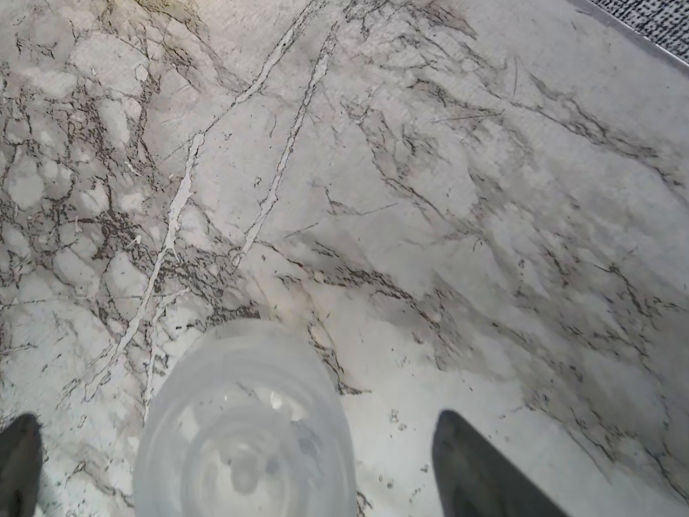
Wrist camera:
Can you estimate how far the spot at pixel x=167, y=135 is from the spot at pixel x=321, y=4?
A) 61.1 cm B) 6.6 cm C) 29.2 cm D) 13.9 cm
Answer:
D)
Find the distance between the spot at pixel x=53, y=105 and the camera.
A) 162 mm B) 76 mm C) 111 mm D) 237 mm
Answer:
D)
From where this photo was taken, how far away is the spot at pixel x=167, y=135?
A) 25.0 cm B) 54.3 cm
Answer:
A)
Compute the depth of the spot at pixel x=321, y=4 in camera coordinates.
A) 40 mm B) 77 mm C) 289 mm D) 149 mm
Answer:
C)
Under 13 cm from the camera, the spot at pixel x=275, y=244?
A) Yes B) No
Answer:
B)
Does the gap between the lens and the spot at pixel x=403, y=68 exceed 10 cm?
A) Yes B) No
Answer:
A)
